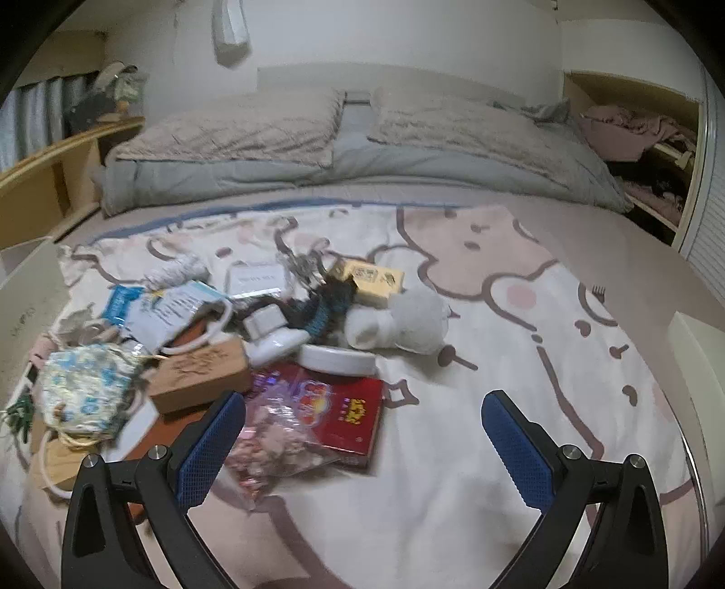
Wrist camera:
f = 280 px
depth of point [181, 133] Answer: 545 mm
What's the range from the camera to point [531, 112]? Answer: 826 mm
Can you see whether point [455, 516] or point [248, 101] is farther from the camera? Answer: point [248, 101]
